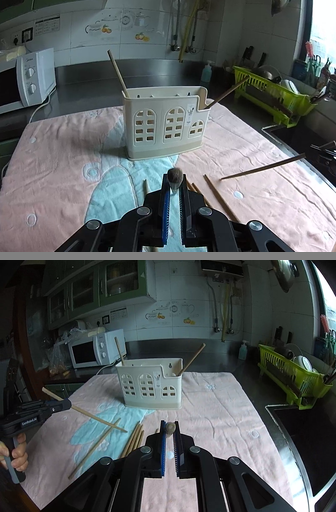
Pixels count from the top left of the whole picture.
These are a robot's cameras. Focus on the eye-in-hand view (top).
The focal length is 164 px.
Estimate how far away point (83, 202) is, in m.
0.24
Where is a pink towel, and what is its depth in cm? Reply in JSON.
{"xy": [54, 168], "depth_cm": 28.5}
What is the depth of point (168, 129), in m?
0.34
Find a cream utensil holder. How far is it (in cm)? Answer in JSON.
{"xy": [165, 123], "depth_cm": 32.8}
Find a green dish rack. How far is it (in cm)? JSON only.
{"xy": [274, 93], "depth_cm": 66.0}
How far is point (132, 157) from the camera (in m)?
0.35
